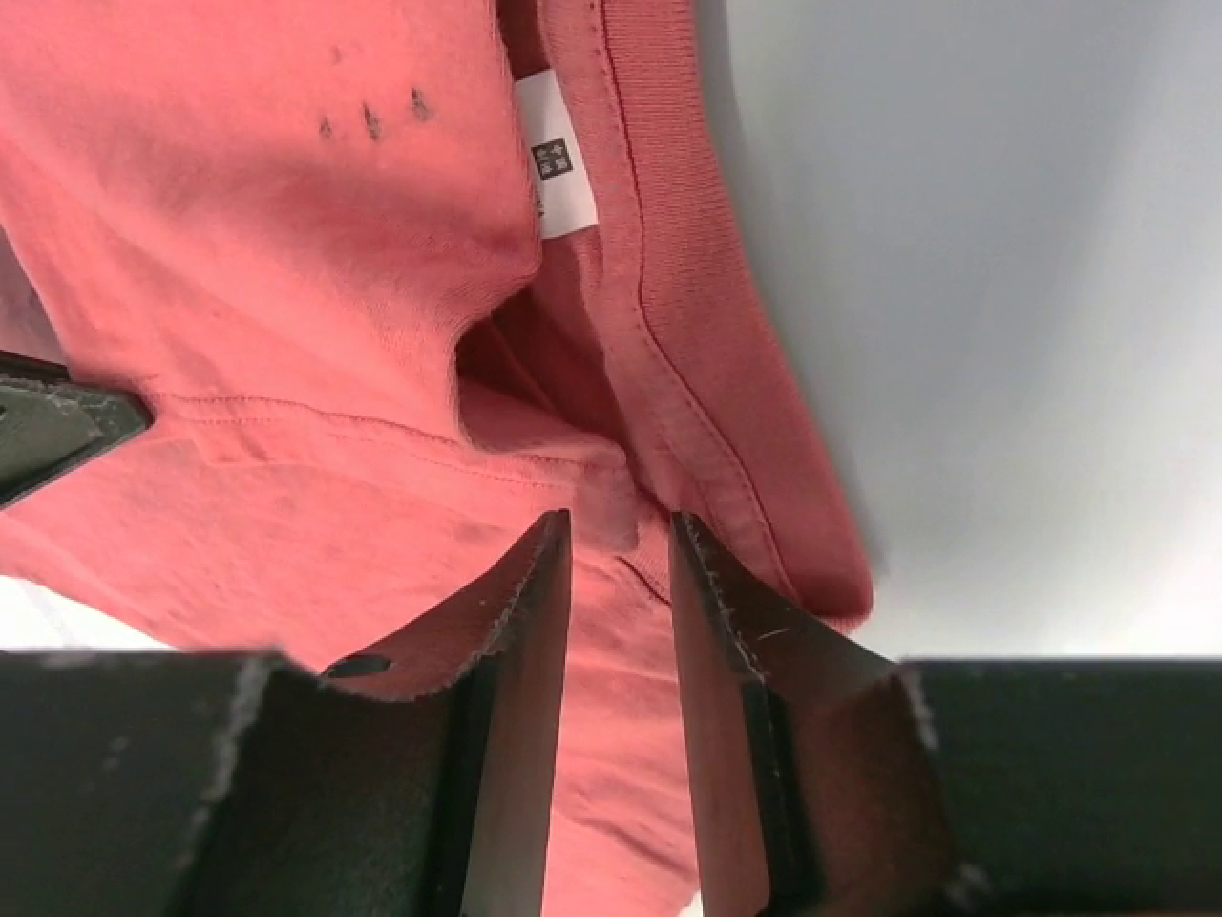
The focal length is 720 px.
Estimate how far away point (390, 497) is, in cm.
20.5
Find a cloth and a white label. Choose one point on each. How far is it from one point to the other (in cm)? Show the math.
Cloth: at (270, 218), depth ≈ 13.6 cm
White label: at (558, 167), depth ≈ 11.6 cm
Offset in the image plane ≈ 5.8 cm
Depth offset = 13.6 − 11.6 = 2.0 cm
Straight-line distance = √(offset in the image plane² + depth offset²) = √(5.8² + 2.0²) = 6.1 cm
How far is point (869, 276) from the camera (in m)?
0.115
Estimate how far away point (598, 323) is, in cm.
12.9
